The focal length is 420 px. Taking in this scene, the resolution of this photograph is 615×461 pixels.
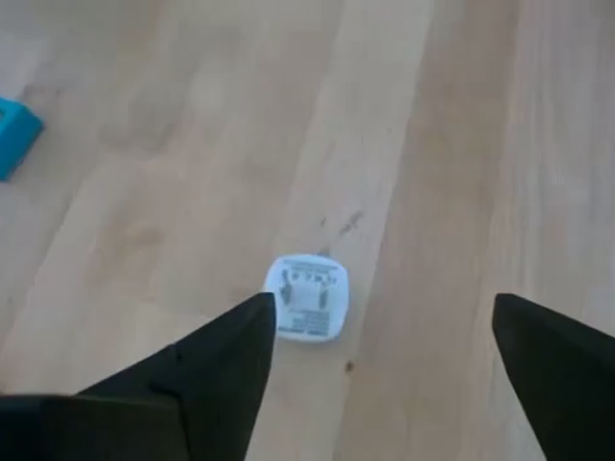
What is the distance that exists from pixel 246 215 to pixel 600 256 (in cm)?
15.7

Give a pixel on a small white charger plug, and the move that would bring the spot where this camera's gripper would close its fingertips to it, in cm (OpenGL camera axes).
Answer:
(306, 297), offset (-2.0, -0.3, -3.6)

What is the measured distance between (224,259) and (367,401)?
8.1 centimetres

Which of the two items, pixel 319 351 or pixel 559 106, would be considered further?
pixel 559 106

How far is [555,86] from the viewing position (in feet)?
0.661

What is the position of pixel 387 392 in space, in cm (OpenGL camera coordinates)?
(3.1, -6.3, -15.7)

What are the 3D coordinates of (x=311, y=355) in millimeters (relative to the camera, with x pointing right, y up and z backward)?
(2, -49, -163)

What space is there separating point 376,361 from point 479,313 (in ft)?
0.157

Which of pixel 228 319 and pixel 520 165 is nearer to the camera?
pixel 228 319

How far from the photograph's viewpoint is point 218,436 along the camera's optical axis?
0.074 metres

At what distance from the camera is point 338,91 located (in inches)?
8.02

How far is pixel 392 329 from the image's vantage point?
0.165m

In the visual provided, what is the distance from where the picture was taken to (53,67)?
0.211 meters

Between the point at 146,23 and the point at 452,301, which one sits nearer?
the point at 452,301

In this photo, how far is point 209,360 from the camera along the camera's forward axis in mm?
71

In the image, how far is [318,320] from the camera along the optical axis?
142 mm

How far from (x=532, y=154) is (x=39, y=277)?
0.731 ft

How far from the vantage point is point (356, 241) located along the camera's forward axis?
0.178 metres
